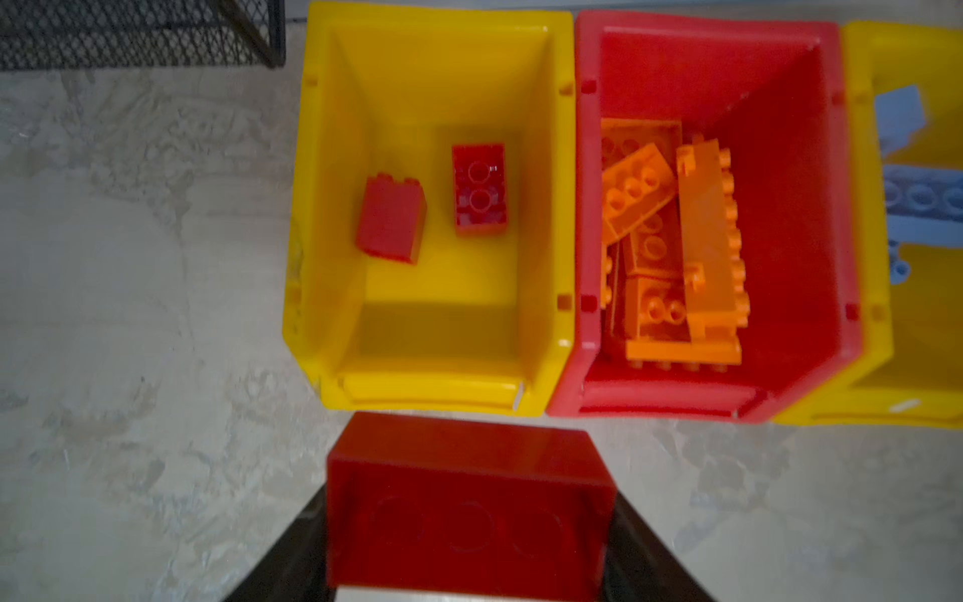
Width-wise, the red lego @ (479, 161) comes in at 30 mm.
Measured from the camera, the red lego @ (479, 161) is 200 mm away.
